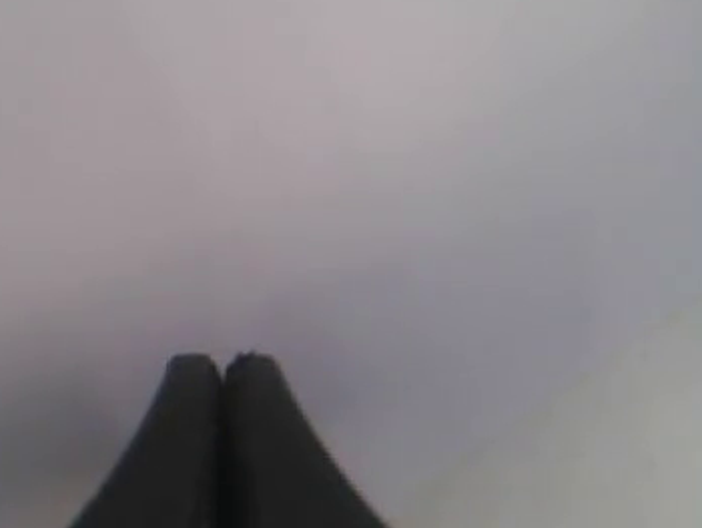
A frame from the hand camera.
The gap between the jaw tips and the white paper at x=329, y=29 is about six centimetres.
